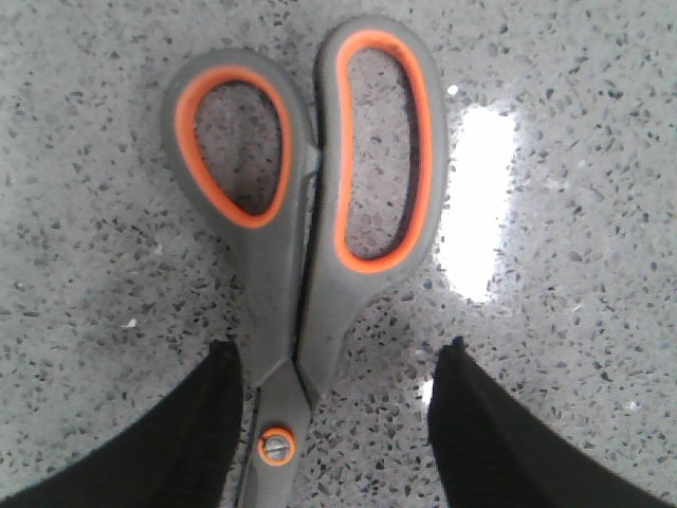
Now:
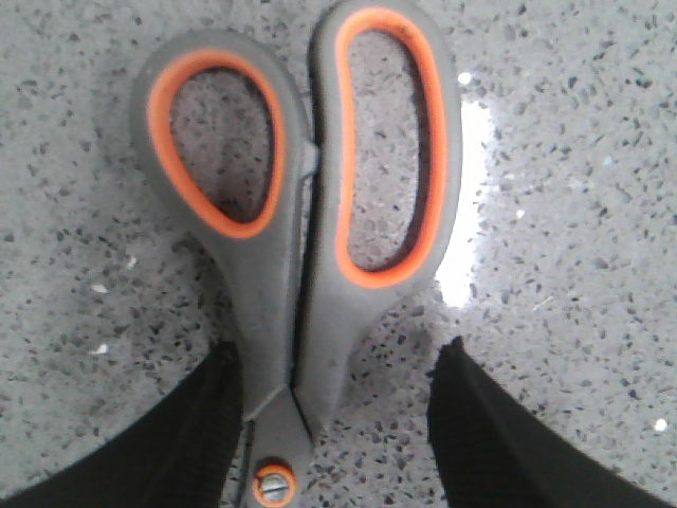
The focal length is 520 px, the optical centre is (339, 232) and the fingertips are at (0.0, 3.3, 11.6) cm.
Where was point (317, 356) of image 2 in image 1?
[317, 332]
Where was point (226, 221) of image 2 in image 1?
[240, 213]
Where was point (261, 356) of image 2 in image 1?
[268, 331]
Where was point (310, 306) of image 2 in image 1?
[311, 289]
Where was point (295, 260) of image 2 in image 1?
[299, 249]
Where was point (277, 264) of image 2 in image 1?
[283, 250]
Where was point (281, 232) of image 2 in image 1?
[287, 223]
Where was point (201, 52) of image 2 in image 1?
[221, 67]
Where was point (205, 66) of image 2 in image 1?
[225, 79]
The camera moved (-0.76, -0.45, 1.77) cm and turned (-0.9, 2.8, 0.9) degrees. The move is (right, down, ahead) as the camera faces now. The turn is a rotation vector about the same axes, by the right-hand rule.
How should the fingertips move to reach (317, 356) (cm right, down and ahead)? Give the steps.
Match in image 1: (317, 332)
Lens distortion: small
Without the rotation = (317, 332) rotated by (0.9, -2.8, -0.9) degrees = (293, 324)
Parallax in y = 324 − 356 = -32 px
Pixels from centre = 324 − 232 = 92 px
Depth = (focal length × move down − pixels from centre × move ahead) / parallax = (520 × (-0.45) − 92 × 1.77) / (-32) = (-234 − 162.84) / (-32) = -396.84 / (-32) = 12.4 cm
Right of the camera = (x − centre x) × depth / focal length = (317 − 339) × 12.4 / 520 = -0.5 cm
Down from the camera = (y − centre y) × depth / focal length = (356 − 232) × 12.4 / 520 = 3.0 cm
Offset = (right, down, depth) − fingertips = (-0.5, 3.0, 12.4) − (0.0, 3.3, 11.6) = (-0.5, -0.3, 0.8) cm
Between the fingers? maybe
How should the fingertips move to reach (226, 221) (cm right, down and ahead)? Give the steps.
Match in image 1: (240, 213)
Lens distortion: small
Without the rotation = (240, 213) rotated by (0.9, -2.8, -0.9) degrees = (213, 206)
Parallax in y = 206 − 221 = -15 px
Pixels from centre = 206 − 232 = -26 px
Depth = (focal length × move down − pixels from centre × move ahead) / parallax = (520 × (-0.45) − (-26) × 1.77) / (-15) = (-234 − (-46.02)) / (-15) = -187.98 / (-15) = 12.5 cm
Right of the camera = (x − centre x) × depth / focal length = (226 − 339) × 12.5 / 520 = -2.7 cm
Down from the camera = (y − centre y) × depth / focal length = (221 − 232) × 12.5 / 520 = -0.3 cm
Offset = (right, down, depth) − fingertips = (-2.7, -0.3, 12.5) − (0.0, 3.3, 11.6) = (-2.7, -3.6, 0.9) cm
Between the fingers? no
